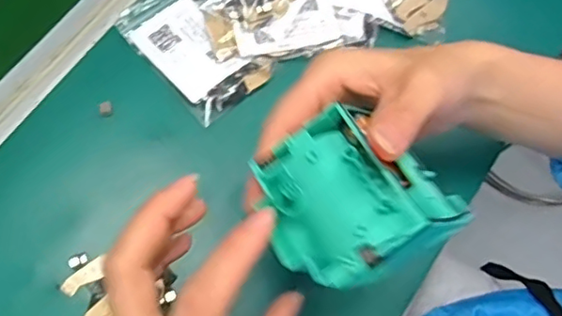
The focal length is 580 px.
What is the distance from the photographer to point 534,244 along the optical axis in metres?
1.135

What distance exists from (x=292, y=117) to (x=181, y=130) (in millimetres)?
147

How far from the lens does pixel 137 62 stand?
0.437 m

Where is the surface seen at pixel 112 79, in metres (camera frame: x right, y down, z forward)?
(-0.129, -0.060, 0.433)

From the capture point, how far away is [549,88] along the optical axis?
361 mm

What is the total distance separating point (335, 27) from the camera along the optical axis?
1.488 feet

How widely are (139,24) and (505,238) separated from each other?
36.58 inches

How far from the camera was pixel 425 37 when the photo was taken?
18.55 inches

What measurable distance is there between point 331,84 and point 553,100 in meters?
0.152

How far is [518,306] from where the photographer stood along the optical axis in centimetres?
51.6

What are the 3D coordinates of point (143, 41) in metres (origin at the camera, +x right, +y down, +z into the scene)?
(-0.107, -0.091, 0.442)

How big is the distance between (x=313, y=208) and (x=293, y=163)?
24 millimetres

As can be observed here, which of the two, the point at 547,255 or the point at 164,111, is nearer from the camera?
the point at 164,111

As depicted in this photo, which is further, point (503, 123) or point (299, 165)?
point (503, 123)

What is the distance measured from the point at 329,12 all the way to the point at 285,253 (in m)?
0.247

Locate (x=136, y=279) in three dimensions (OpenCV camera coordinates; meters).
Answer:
(-0.063, 0.053, 0.249)

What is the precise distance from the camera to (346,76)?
305 millimetres

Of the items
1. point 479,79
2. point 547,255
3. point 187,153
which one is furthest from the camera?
point 547,255

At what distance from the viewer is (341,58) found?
1.014 feet

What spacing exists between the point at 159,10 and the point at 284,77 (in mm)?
115

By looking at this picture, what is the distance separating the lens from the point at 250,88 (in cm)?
43.4

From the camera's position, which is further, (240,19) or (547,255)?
(547,255)

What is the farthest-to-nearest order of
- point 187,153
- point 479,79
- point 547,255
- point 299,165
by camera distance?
point 547,255 → point 187,153 → point 479,79 → point 299,165
